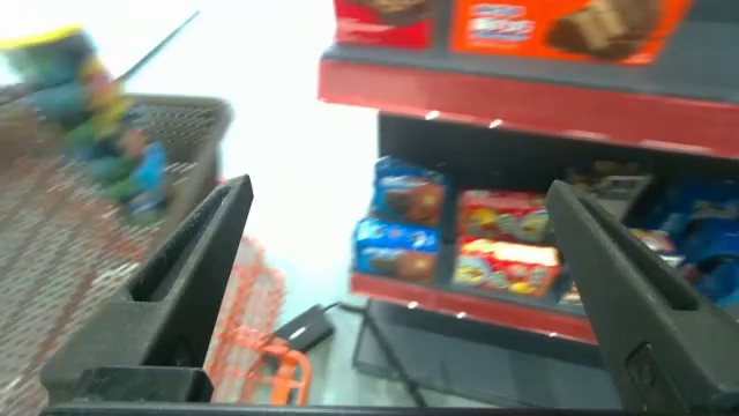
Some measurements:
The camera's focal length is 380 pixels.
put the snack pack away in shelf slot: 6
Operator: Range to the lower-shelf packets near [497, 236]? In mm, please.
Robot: 673 millimetres
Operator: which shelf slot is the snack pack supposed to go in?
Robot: it's supposed to go in shelf slot 6.
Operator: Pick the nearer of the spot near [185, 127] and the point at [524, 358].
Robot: The spot near [185, 127]
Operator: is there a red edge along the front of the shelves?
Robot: yes, there is
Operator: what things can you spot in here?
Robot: there are shelves with colorful snack packages, a brownish mesh basket with a colorful package, an orange plastic basket, a black cable with a small black box, and two dark gripper fingers.
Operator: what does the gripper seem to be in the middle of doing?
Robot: it looks like it's moving snack packages between a basket and some store-style shelves.
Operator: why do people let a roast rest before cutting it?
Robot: resting helps the meat hold on to its juices when you slice it.
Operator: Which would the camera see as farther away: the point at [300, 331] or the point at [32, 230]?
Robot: The point at [300, 331]
